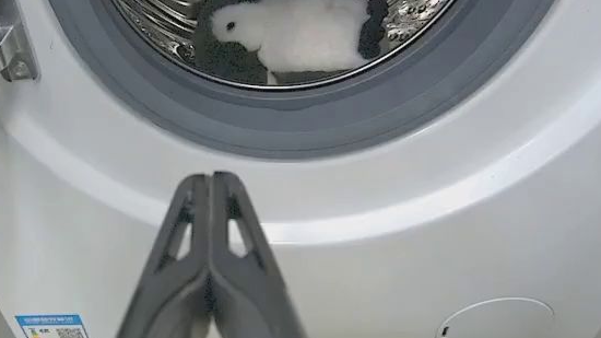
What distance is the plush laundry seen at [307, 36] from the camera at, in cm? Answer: The camera is 55.3 cm from the plush laundry seen at [307, 36].
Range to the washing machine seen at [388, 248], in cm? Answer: It's 48.2 cm away.
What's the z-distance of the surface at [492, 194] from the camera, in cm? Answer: It's 45.1 cm away.
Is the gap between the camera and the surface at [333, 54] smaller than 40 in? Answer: yes
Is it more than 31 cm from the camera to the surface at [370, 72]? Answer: yes
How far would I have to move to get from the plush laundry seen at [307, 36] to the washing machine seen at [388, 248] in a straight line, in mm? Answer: About 227 mm apart.
